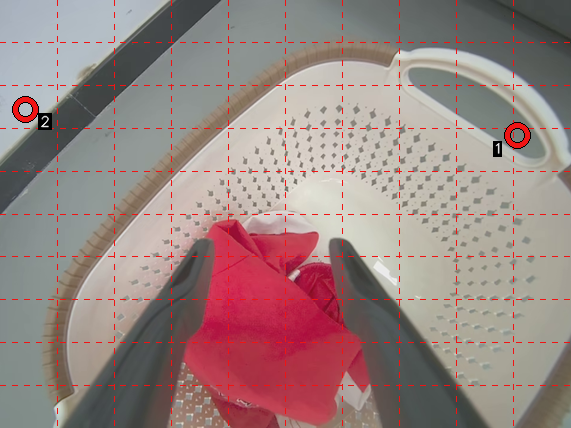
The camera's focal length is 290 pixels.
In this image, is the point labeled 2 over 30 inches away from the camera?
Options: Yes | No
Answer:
No
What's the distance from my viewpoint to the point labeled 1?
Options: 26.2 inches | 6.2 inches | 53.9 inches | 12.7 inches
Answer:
12.7 inches
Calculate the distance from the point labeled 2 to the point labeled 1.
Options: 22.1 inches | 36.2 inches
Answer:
22.1 inches
